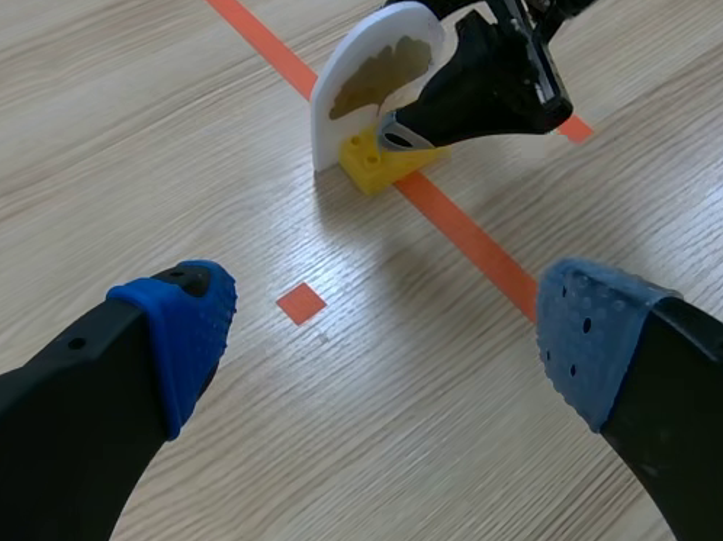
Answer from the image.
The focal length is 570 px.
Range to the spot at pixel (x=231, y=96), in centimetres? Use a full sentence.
In camera coordinates, the spot at pixel (x=231, y=96) has a depth of 37.6 centimetres.
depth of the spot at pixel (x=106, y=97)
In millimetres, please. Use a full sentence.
Seen from the camera, the spot at pixel (x=106, y=97) lies at a depth of 376 millimetres.
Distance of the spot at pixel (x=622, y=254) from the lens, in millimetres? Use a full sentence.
From where the picture was taken, the spot at pixel (x=622, y=254) is about 319 millimetres away.
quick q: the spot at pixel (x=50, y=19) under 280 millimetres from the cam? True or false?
False.
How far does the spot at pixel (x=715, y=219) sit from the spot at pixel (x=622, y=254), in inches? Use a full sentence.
The spot at pixel (x=715, y=219) lies at a distance from the spot at pixel (x=622, y=254) of about 2.5 inches.
